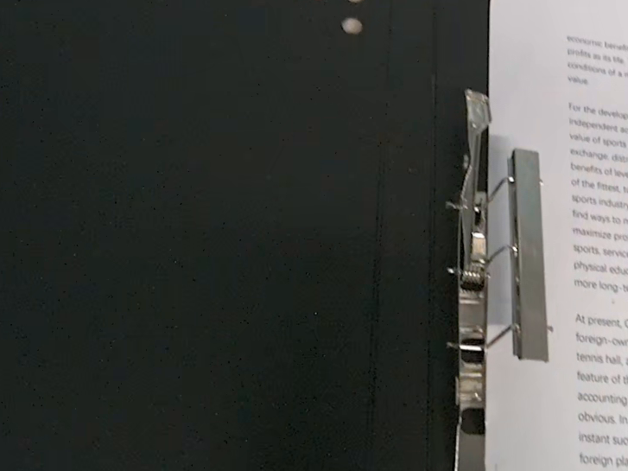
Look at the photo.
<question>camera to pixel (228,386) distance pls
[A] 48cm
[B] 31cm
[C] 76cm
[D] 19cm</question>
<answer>D</answer>
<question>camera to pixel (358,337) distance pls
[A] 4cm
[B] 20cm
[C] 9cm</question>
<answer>B</answer>
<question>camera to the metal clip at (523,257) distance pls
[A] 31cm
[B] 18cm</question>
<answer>B</answer>
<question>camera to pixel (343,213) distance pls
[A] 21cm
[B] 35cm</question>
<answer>A</answer>
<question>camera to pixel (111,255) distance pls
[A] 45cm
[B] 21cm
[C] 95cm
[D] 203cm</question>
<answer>B</answer>
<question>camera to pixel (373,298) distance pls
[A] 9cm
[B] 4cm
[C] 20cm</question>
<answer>C</answer>
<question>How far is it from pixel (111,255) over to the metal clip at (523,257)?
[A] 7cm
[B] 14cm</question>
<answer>B</answer>
